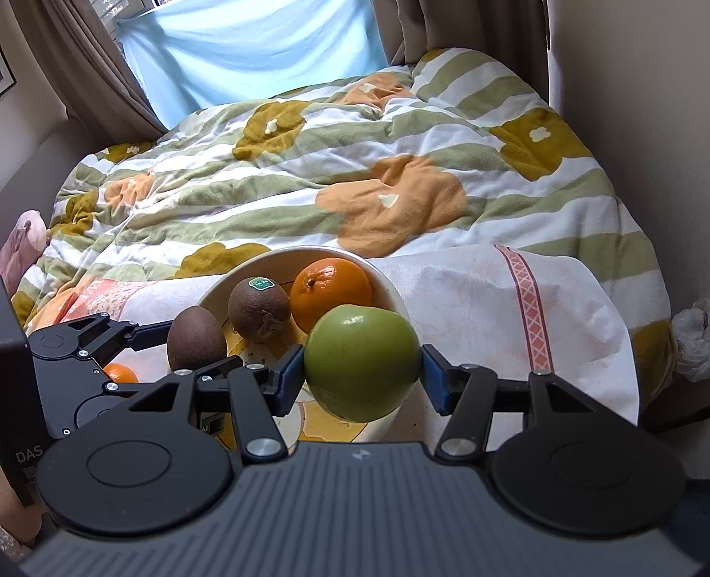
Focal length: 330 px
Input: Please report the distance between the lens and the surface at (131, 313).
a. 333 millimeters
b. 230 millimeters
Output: a. 333 millimeters
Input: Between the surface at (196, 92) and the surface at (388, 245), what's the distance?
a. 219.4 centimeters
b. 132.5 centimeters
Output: b. 132.5 centimeters
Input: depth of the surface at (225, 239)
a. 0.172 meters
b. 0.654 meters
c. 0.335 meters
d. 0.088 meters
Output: b. 0.654 meters
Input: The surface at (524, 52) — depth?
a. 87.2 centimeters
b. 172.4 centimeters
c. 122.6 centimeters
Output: a. 87.2 centimeters
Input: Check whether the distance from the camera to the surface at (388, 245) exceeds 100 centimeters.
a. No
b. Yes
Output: a. No
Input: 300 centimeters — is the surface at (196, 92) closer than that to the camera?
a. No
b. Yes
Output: b. Yes
